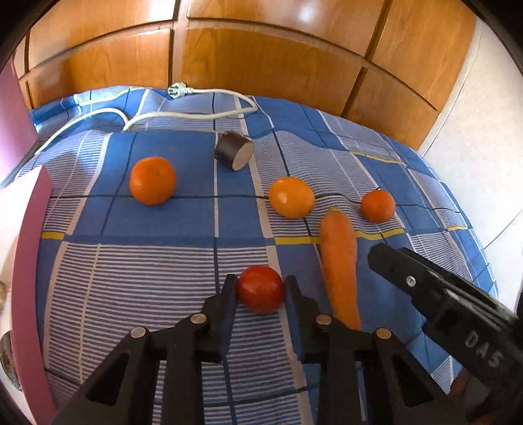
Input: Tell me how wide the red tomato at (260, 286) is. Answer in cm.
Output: About 2.6 cm.
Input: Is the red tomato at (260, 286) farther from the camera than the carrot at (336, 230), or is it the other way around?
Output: The carrot.
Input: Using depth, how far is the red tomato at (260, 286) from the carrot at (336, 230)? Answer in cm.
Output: About 7.8 cm.
